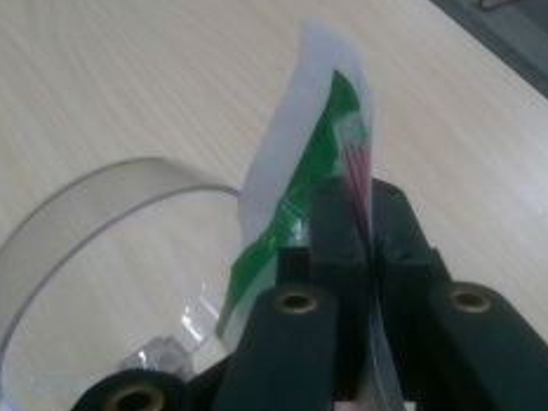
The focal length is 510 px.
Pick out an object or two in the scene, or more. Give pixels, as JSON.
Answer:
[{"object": "cup", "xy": [83, 254]}]

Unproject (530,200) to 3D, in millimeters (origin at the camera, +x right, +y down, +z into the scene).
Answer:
(195, -4, 377)

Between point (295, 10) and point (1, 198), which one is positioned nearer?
point (1, 198)

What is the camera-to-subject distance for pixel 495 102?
434 mm

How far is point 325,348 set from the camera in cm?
6.2

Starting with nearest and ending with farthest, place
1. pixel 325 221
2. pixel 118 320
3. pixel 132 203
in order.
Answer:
pixel 325 221 < pixel 132 203 < pixel 118 320

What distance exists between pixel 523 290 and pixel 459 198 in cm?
7.6

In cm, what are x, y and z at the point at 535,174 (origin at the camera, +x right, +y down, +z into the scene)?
(20.7, -2.4, 39.2)

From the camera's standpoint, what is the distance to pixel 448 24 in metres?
0.488

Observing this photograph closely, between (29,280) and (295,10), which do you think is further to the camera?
(295,10)

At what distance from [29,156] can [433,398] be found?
318 mm

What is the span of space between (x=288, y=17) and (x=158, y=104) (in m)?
0.155

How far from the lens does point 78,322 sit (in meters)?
0.277

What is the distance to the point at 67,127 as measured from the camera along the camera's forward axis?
13.53 inches

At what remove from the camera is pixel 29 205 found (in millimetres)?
309

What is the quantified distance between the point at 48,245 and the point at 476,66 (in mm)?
442

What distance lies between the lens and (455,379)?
0.059 m

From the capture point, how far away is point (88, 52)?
0.383 metres
